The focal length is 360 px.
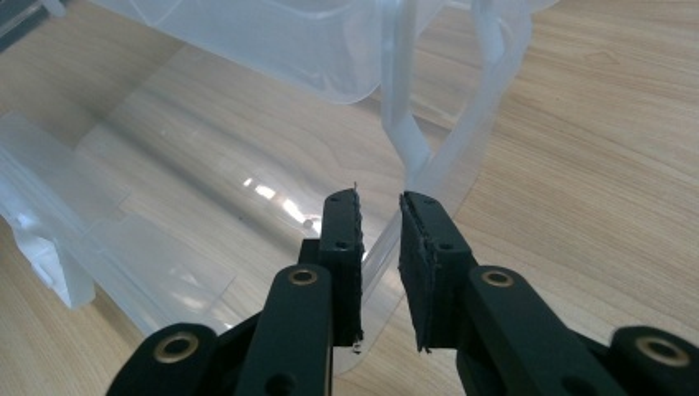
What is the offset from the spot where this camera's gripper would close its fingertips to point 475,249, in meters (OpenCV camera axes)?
(0.063, 0.023, 0.091)

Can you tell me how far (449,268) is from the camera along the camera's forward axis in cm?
7.4

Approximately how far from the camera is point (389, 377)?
181mm

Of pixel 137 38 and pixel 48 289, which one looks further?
pixel 137 38

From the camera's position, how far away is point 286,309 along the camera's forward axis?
6.2 cm

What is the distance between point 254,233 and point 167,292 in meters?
0.07

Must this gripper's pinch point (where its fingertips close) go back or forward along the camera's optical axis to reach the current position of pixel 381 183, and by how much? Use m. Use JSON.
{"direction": "forward", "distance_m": 0.123}

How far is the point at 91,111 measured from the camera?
1.096 ft

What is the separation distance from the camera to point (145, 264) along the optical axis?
0.24m

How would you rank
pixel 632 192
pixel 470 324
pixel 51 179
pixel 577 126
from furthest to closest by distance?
pixel 51 179 > pixel 577 126 > pixel 632 192 > pixel 470 324

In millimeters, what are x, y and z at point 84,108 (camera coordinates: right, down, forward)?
(-252, -86, 339)

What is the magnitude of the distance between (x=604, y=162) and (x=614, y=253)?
58 millimetres

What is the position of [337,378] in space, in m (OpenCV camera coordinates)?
(-0.006, 0.094, 0.186)

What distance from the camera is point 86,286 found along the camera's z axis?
17.4cm

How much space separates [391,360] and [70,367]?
0.20 metres

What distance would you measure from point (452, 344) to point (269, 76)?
28.0 cm

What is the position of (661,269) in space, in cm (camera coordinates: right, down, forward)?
(15.9, 3.7, 18.1)

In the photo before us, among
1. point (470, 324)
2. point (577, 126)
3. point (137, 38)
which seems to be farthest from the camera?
point (137, 38)

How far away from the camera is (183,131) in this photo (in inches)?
11.64

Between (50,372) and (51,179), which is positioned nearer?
(50,372)

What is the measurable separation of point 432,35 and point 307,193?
0.560 ft

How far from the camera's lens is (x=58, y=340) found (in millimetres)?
226

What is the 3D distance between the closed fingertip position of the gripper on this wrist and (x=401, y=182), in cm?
12.5

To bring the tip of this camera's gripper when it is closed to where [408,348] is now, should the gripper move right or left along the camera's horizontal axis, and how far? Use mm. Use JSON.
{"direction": "right", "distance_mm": 22}

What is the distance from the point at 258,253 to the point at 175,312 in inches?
2.41

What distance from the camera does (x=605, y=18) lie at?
0.27m

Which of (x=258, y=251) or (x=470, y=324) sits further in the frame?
(x=258, y=251)
